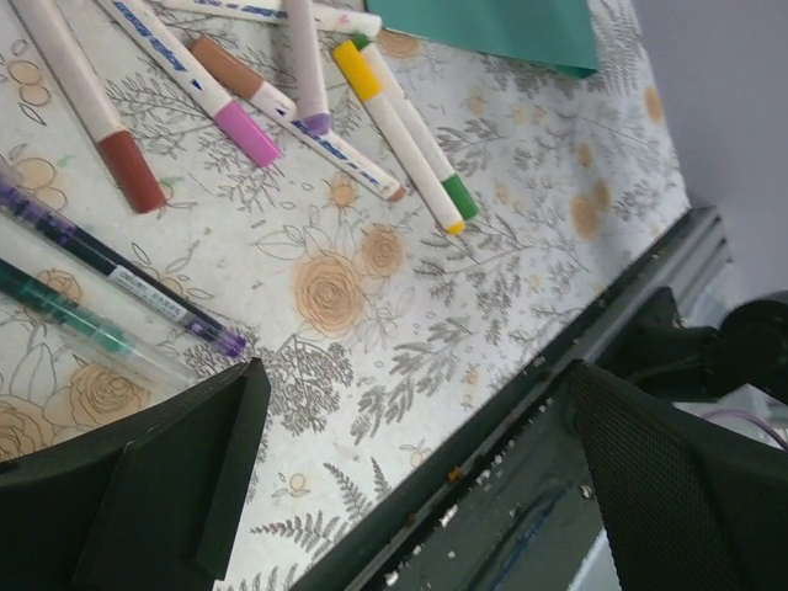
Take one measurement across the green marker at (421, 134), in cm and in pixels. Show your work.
Actual size ≈ 12.1 cm
Opposite edges: (359, 36), (472, 216)
Apparent size = √((472 - 359)² + (216 - 36)²) = 213 px
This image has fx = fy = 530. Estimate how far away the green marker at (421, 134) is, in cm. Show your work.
Depth = focal length · actual size / apparent size = 530 · 12.1 / 213 = 30.1 cm
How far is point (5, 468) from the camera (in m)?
0.07
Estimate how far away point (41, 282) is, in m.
0.18
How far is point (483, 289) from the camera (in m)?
0.34
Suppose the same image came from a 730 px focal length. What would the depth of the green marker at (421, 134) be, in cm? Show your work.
Depth = focal length · actual size / apparent size = 730 · 12.1 / 213 = 41.5 cm
